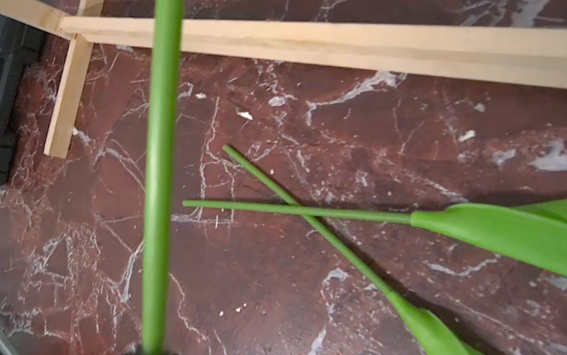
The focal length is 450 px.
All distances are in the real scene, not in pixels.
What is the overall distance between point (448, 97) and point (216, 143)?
161mm

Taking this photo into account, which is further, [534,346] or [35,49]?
[35,49]

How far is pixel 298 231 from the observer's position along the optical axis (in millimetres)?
322

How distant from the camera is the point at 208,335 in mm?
347

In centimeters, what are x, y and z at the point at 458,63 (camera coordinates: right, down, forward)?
(8.2, -5.4, 25.5)

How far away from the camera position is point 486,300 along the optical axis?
10.68 inches

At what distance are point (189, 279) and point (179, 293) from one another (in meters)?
0.015

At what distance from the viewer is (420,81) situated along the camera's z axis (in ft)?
0.965

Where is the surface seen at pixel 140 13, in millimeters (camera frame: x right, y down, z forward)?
(-145, -157, 430)

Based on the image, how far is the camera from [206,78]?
14.80 inches

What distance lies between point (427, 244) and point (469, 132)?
0.060 metres

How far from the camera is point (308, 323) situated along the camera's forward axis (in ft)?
1.023

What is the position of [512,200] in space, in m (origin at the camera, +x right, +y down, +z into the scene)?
(0.106, 0.008, 0.269)

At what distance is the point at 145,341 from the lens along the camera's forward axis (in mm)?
90

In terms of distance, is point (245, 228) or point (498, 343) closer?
point (498, 343)

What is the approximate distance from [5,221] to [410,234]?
48.0cm

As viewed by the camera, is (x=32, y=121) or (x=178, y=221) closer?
(x=178, y=221)

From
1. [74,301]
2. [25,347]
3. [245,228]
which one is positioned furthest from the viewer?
[25,347]

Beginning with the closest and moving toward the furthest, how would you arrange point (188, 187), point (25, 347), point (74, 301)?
point (188, 187) < point (74, 301) < point (25, 347)

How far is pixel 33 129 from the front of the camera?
51.3 cm

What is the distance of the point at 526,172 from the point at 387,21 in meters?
0.109

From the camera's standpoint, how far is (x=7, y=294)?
1.626 ft

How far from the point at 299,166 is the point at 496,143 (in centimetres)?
10.8
